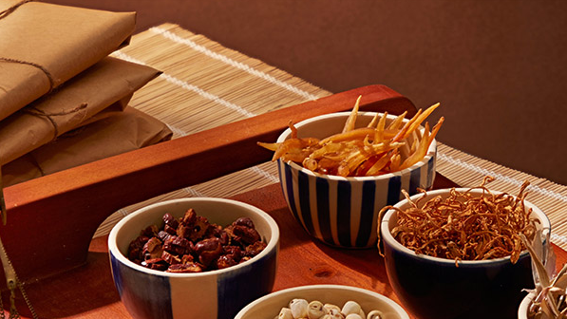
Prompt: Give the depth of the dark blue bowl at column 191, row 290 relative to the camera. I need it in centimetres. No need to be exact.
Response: 109

